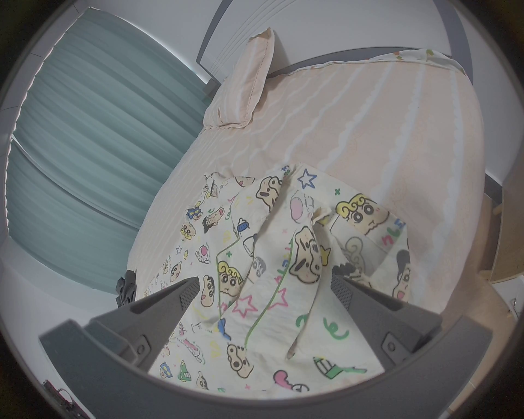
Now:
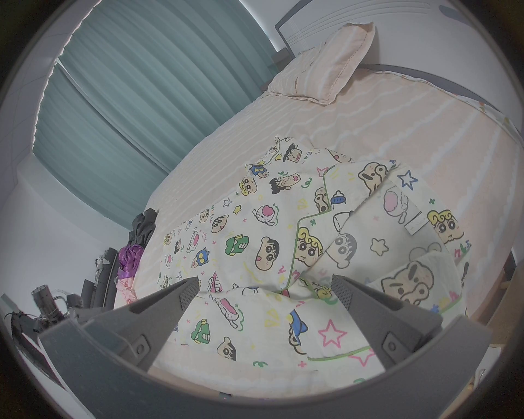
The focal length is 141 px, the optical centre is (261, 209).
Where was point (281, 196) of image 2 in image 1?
[210, 234]
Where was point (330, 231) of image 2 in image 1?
[245, 257]
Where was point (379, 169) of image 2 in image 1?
[272, 182]
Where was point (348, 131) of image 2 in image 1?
[258, 148]
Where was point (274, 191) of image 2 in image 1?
[205, 231]
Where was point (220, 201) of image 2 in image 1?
[174, 250]
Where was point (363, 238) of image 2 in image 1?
[274, 256]
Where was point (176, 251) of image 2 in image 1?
hidden
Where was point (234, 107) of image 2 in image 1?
[182, 149]
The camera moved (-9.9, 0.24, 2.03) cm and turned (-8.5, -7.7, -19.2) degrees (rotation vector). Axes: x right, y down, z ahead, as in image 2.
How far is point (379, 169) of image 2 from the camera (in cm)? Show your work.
Same point in image 1: (272, 182)
Lens distortion: too large to triangulate
Depth by eye ≈ 14.4 cm
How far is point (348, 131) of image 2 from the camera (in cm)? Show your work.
Same point in image 1: (258, 148)
Lens distortion: too large to triangulate
Depth by eye ≈ 24.3 cm
